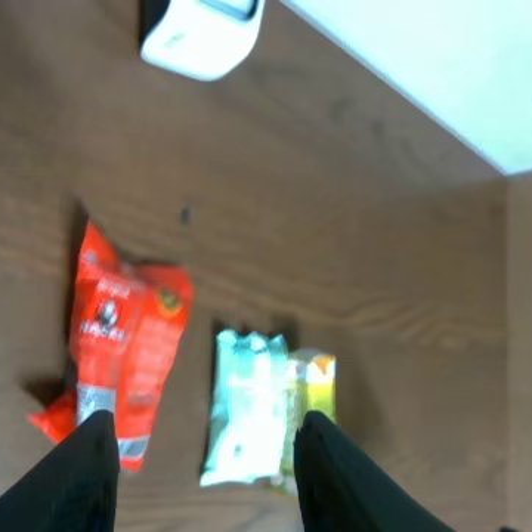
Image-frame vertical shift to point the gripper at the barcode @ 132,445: Down
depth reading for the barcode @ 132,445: 0.335 meters
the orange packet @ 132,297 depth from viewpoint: 0.327 meters
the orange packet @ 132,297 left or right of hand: Left
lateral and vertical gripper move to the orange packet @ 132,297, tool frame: Left: 0.048 meters, down: 0.091 meters
